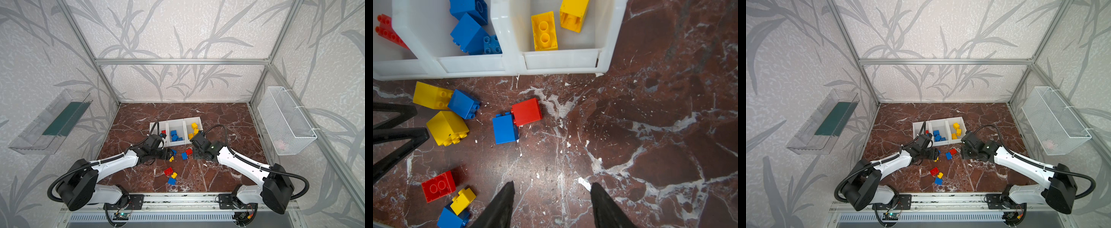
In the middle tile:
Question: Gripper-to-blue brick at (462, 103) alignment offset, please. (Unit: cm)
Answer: left by 13.9 cm, up by 0.9 cm

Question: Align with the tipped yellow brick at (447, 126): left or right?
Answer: left

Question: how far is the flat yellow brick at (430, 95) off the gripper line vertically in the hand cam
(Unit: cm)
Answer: up by 2.4 cm

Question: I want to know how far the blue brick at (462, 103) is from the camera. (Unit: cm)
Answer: 20.5 cm

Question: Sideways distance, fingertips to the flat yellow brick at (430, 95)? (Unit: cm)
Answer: left by 18.1 cm

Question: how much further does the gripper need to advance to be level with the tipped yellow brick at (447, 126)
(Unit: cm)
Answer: 10.3 cm

